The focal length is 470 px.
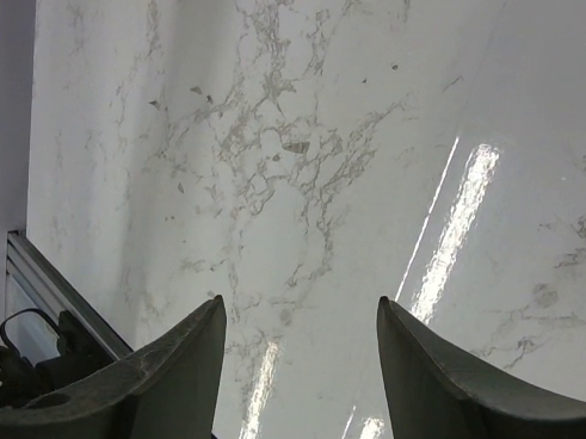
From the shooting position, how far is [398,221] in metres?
0.300

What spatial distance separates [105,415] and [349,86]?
0.285 m

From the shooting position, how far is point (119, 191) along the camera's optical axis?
1.718 feet

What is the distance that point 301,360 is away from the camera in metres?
0.367

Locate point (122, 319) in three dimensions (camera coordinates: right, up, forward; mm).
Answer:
(-202, -118, 550)

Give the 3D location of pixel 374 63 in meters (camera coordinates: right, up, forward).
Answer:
(0.052, 0.099, 0.302)

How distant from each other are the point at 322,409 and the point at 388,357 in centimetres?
25.1

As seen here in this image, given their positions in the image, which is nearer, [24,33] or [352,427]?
[352,427]

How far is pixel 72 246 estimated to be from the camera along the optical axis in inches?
24.34

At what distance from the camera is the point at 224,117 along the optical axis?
0.400 m

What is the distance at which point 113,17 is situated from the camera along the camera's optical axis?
49.7 cm

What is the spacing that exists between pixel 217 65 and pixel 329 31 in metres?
0.117

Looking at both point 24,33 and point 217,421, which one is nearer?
point 217,421

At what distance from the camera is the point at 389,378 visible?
0.420 feet

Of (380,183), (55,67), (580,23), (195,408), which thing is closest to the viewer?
(195,408)

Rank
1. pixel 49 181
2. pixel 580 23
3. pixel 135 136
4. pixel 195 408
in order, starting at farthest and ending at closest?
pixel 49 181
pixel 135 136
pixel 580 23
pixel 195 408

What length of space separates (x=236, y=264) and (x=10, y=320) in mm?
600

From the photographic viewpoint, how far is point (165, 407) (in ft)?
0.283

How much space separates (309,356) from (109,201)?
315 millimetres

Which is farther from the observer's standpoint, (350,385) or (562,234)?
(350,385)

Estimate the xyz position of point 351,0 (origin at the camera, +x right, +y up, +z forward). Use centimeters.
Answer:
(3.8, 14.2, 30.9)

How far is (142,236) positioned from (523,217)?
0.382 meters

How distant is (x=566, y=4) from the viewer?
0.752ft
